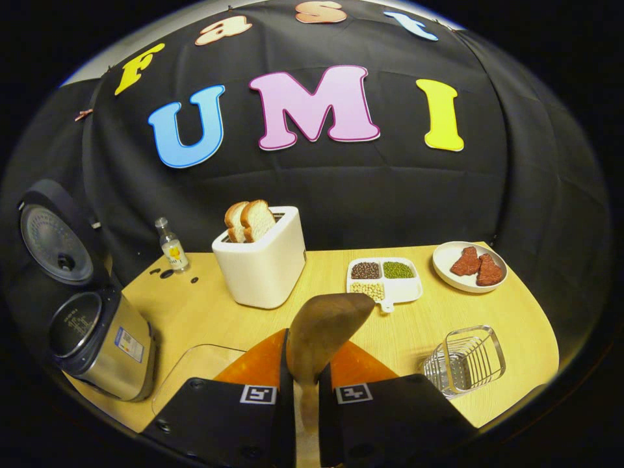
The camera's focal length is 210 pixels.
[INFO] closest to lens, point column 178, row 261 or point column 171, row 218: point column 178, row 261
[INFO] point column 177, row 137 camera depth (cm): 53.5
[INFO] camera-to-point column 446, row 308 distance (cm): 31.0
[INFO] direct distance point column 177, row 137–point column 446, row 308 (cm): 92.6
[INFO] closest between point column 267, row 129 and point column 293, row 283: point column 293, row 283
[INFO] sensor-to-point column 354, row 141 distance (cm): 54.4
